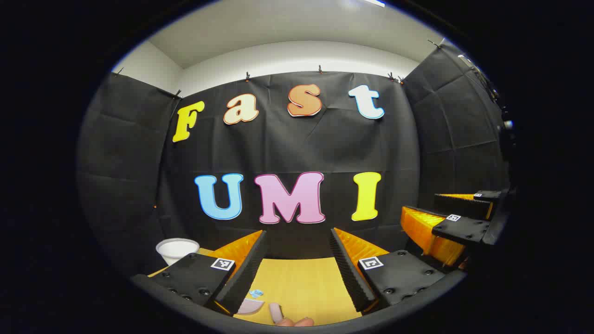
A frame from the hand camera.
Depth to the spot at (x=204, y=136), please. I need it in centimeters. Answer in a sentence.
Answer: Along the camera's viewing axis, the spot at (x=204, y=136) is 80.9 centimeters out.
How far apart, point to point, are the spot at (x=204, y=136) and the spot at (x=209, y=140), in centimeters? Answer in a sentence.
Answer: The distance of the spot at (x=204, y=136) from the spot at (x=209, y=140) is about 5.0 centimeters.
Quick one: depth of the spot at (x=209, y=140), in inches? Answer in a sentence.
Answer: The depth of the spot at (x=209, y=140) is 31.8 inches.
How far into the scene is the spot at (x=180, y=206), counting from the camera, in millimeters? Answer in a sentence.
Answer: The camera is separated from the spot at (x=180, y=206) by 786 millimeters.
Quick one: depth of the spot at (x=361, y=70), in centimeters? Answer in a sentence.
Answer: Seen from the camera, the spot at (x=361, y=70) lies at a depth of 81.5 centimeters.
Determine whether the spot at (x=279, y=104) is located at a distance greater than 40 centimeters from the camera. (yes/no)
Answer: yes
